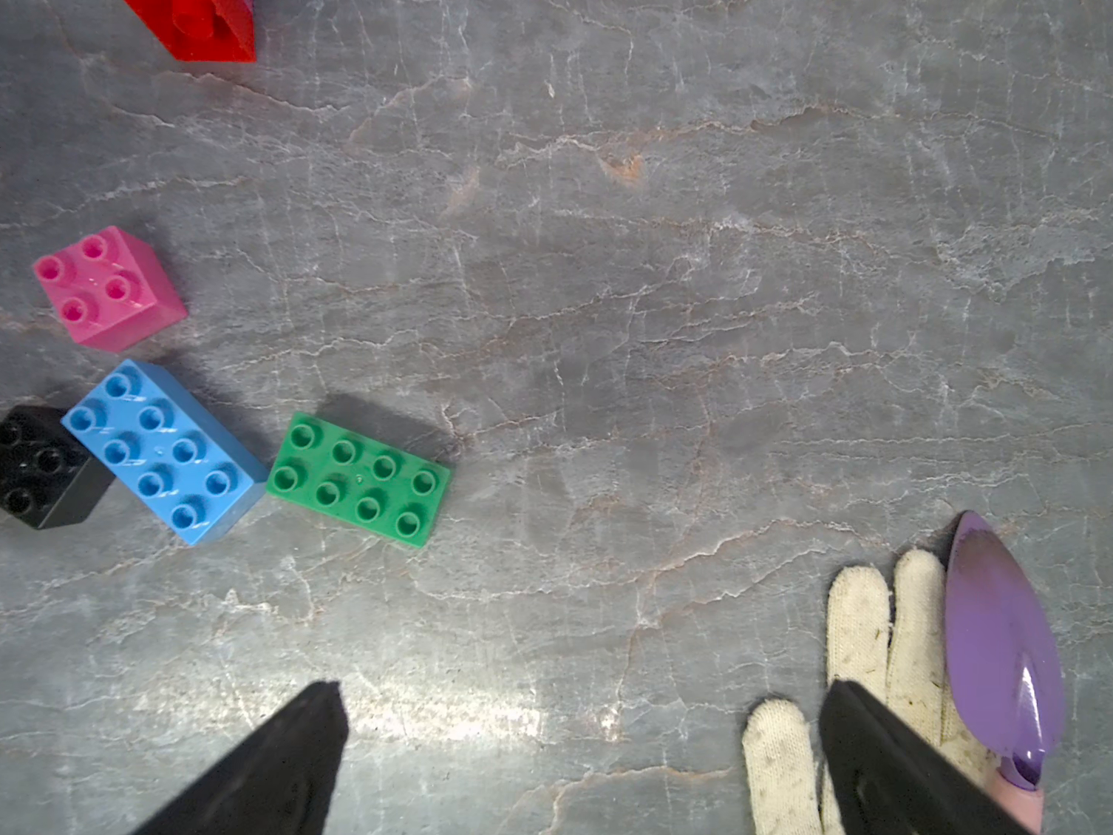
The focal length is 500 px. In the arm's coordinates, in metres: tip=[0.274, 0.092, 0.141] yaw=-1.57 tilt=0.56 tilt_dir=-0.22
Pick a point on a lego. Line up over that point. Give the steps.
Lego: pixel (143, 427)
Going straight down, the gripper lands at: (541, 575)
Offset right in the picture ≈ -0.150 m
Offset up in the picture ≈ 0.056 m
Picture right, in the arm's axes = (cos(yaw), sin(yaw)) = (cos(-1.57), sin(-1.57)) = (0.001, -1.000)
Picture up, in the arm's axes = (-sin(yaw), cos(yaw)) = (1.000, 0.001)
Move = offset right * picture right + offset up * picture up = -0.150 * (0.001, -1.000) + 0.056 * (1.000, 0.001) = (0.056, 0.150) m
New position = tip + move = (0.274, 0.092) + (0.056, 0.150) = (0.330, 0.242) m
Length of the move = sqrt(0.056^2 + 0.150^2) = 0.160 m
Lined up already (within 0.02 m)? 0.160 >= 0.02, so no
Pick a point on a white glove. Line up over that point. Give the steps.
White glove: pixel (887, 654)
Going straight down, the gripper lands at: (541, 575)
Offset right in the picture ≈ 0.168 m
Offset up in the picture ≈ -0.037 m
Picture right, in the arm's axes = (cos(yaw), sin(yaw)) = (cos(-1.57), sin(-1.57)) = (0.001, -1.000)
Picture up, in the arm's axes = (-sin(yaw), cos(yaw)) = (1.000, 0.001)
Move = offset right * picture right + offset up * picture up = 0.168 * (0.001, -1.000) + (-0.037) * (1.000, 0.001) = (-0.037, -0.168) m
New position = tip + move = (0.274, 0.092) + (-0.037, -0.168) = (0.237, -0.076) m
Length of the move = sqrt((-0.037)^2 + (-0.168)^2) = 0.172 m
Lined up already (within 0.02 m)? 0.172 >= 0.02, so no
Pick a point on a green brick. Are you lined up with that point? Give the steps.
Green brick: pixel (346, 475)
Going straight down, the gripper lands at: (541, 575)
Offset right in the picture ≈ -0.079 m
Offset up in the picture ≈ 0.040 m
Picture right, in the arm's axes = (cos(yaw), sin(yaw)) = (cos(-1.57), sin(-1.57)) = (0.001, -1.000)
Picture up, in the arm's axes = (-sin(yaw), cos(yaw)) = (1.000, 0.001)
Move = offset right * picture right + offset up * picture up = -0.079 * (0.001, -1.000) + 0.040 * (1.000, 0.001) = (0.040, 0.079) m
New position = tip + move = (0.274, 0.092) + (0.040, 0.079) = (0.314, 0.171) m
Length of the move = sqrt(0.040^2 + 0.079^2) = 0.089 m
Lined up (within 0.02 m)? 0.089 >= 0.02, so no
